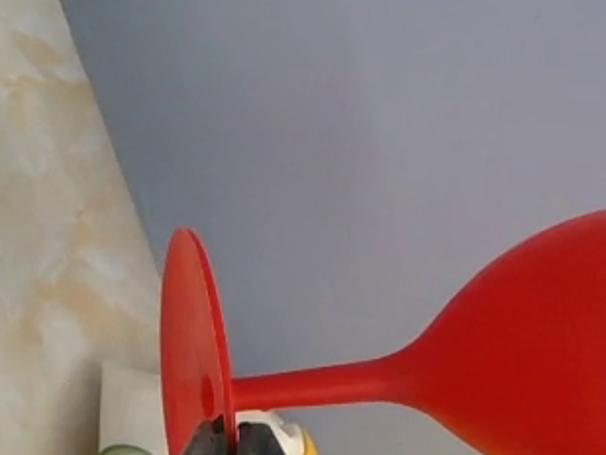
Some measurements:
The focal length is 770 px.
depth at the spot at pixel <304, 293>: 16 inches.
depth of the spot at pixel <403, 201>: 15 inches.
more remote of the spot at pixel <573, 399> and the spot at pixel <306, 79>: The spot at pixel <306, 79>.
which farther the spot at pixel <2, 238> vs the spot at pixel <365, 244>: The spot at pixel <365, 244>.
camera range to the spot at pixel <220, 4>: 15 inches.
